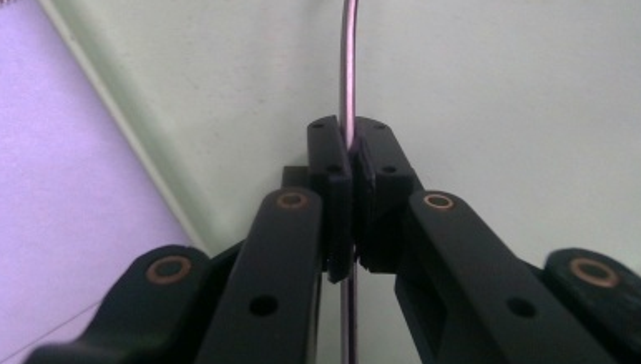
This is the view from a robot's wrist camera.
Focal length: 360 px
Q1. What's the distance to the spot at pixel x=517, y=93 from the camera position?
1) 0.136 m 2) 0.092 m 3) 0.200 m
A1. 1

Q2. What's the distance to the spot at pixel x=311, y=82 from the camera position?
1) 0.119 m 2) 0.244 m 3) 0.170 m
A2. 1

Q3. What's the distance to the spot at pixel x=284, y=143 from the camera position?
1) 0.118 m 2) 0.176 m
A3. 1

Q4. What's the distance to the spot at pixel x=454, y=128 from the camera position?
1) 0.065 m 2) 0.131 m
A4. 2

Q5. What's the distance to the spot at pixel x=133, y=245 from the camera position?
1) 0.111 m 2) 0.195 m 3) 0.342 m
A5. 1

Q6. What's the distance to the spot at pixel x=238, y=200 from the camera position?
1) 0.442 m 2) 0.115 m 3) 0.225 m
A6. 2

